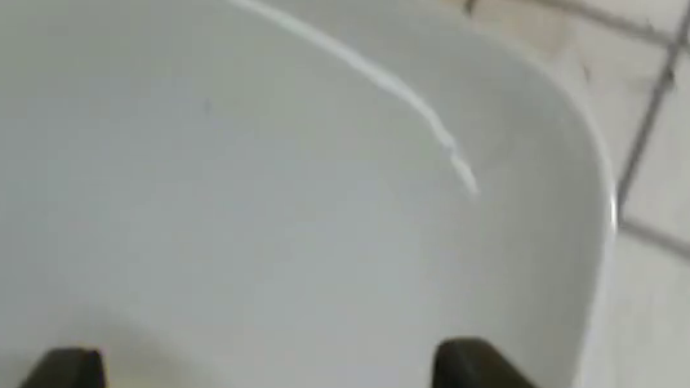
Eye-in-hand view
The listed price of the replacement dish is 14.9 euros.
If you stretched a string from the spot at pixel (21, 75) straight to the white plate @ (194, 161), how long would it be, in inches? 2.5
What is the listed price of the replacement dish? 14.9 euros
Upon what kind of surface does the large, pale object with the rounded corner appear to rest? The large, pale object appears to rest on a tiled surface.
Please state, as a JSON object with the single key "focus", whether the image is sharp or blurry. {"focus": "blurry"}
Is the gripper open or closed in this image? The gripper is open.
